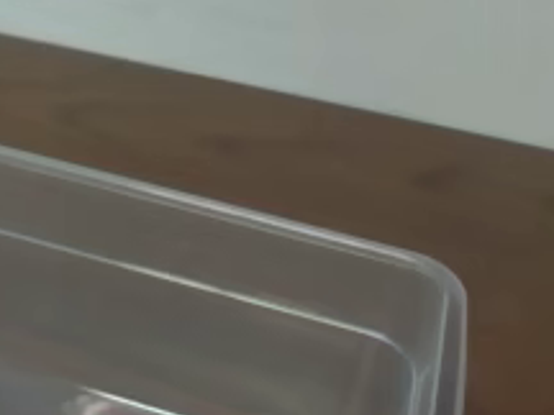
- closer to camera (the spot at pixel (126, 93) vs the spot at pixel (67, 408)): The spot at pixel (67, 408)
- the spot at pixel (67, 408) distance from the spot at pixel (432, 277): 16 cm
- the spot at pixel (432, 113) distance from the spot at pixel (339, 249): 33 cm
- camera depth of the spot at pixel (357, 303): 30 cm
